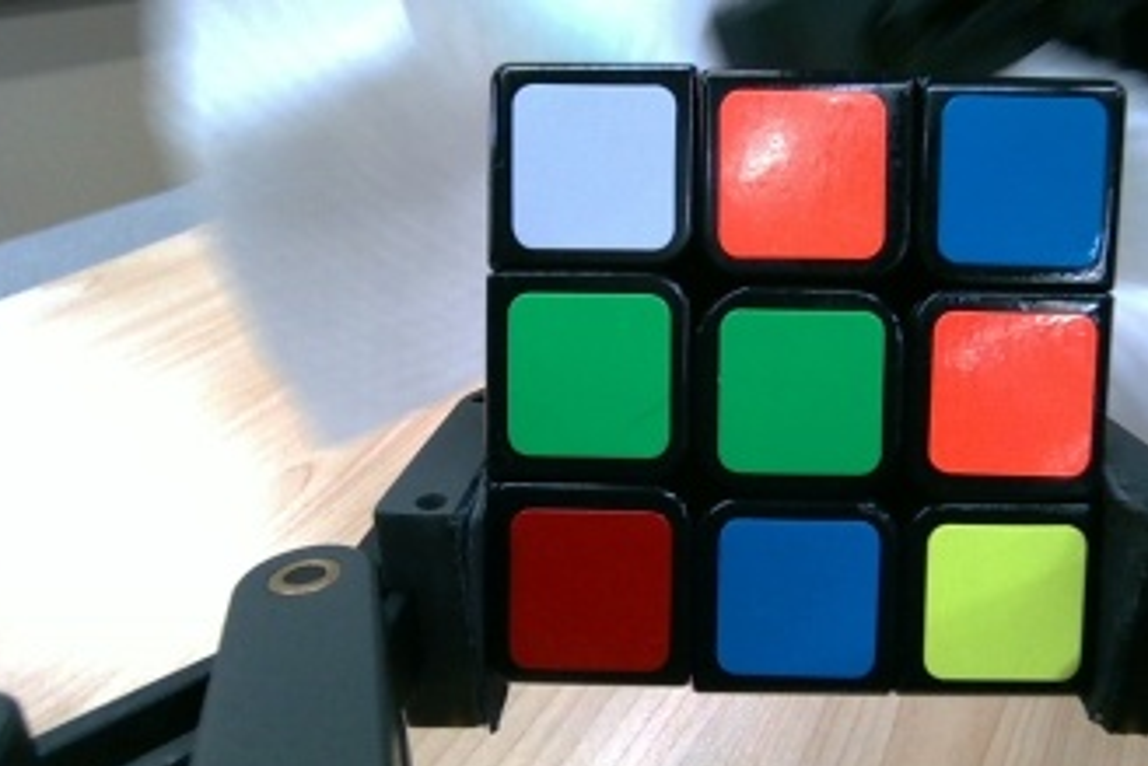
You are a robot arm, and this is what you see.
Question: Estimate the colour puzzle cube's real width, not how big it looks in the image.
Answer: 6.3 cm.

